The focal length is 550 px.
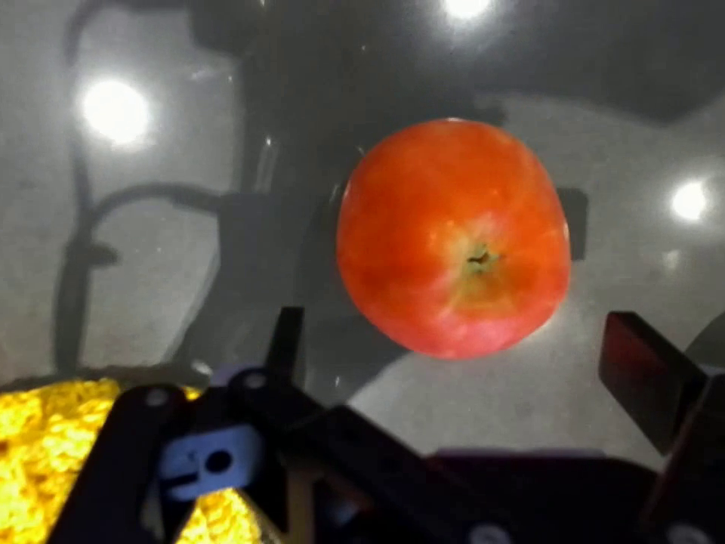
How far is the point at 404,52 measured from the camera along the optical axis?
0.242 metres

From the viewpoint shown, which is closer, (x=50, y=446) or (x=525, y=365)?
(x=50, y=446)

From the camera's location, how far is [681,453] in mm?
89

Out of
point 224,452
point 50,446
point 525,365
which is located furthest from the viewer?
point 525,365

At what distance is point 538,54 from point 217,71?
5.58 inches

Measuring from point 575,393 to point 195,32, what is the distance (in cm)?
23.6

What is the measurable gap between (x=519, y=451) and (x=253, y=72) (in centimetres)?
21.1

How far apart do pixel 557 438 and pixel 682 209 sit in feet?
0.407

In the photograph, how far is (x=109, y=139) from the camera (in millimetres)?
229

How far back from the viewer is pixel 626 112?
0.257 meters

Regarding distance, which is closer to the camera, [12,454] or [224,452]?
[224,452]

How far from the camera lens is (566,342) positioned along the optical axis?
263 mm

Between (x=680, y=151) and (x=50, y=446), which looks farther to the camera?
(x=680, y=151)

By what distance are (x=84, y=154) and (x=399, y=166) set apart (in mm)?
137

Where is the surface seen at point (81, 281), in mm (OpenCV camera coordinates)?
(-119, 4, 233)

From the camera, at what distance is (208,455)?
110mm

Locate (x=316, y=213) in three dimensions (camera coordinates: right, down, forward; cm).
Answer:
(-2.0, -2.6, 24.3)

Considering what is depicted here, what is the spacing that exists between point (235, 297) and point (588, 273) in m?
0.164

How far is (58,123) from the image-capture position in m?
0.226

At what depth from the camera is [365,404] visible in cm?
25.3

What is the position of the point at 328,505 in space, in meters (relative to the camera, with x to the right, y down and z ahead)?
(-0.006, 0.041, 0.098)

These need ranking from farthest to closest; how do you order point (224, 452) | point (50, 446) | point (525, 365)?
point (525, 365) > point (50, 446) > point (224, 452)

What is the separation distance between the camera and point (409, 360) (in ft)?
0.834
